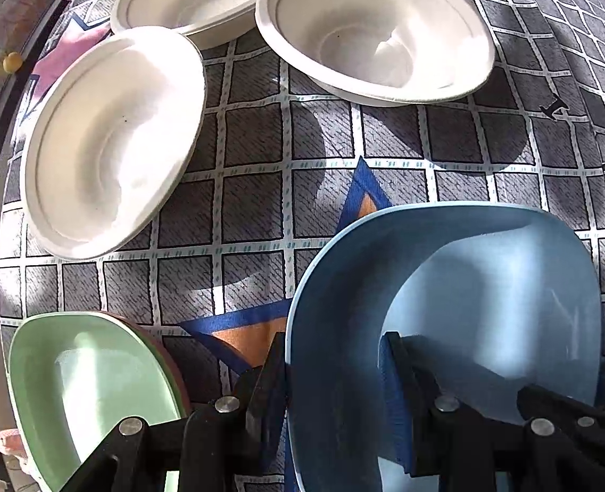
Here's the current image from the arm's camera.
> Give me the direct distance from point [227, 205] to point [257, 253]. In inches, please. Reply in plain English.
Going straight from point [227, 205] to point [257, 253] covers 1.4 inches.
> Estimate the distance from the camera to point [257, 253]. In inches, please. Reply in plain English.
From the lens, point [257, 253] is about 7.7 inches away.
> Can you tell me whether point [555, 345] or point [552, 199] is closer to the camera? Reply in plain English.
Of point [555, 345] and point [552, 199], nearest the camera position is point [555, 345].
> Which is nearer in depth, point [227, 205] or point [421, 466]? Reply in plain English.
When point [227, 205] and point [421, 466] are compared by distance to the camera, the closer is point [421, 466].
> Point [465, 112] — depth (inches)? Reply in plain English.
The photo places point [465, 112] at a depth of 8.0 inches.
